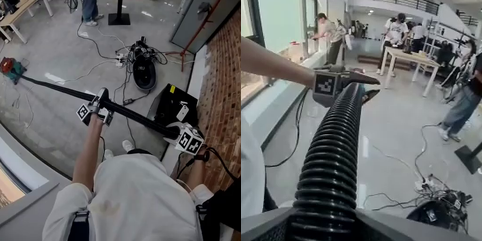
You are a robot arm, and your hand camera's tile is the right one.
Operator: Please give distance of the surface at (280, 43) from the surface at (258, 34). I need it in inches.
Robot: Roughly 26.5 in.
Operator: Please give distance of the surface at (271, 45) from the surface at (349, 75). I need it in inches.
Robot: Roughly 78.5 in.
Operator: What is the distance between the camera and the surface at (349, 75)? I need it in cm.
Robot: 35.0 cm or so.
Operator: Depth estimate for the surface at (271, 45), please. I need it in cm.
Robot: The camera is 156.2 cm from the surface at (271, 45).
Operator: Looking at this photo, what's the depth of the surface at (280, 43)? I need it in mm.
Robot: Roughly 1780 mm.
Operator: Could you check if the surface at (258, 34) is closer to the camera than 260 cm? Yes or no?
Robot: yes
